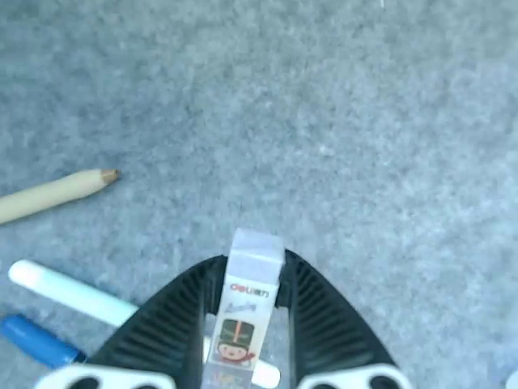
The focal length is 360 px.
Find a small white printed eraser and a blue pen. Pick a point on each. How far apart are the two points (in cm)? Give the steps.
Small white printed eraser: at (244, 313), depth ~ 11.4 cm
Blue pen: at (36, 340), depth ~ 18.5 cm
Difference across the image ~ 11.6 cm
Depth difference = 18.5 - 11.4 = 7.1 cm
Total distance = sqrt(difference across the image**2 + depth difference**2) = sqrt(11.6**2 + 7.1**2) = 13.6 cm
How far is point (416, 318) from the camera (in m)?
0.174
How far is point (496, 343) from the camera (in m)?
0.176
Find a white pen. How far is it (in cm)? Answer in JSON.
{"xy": [73, 294], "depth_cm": 17.3}
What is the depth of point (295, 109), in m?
0.149
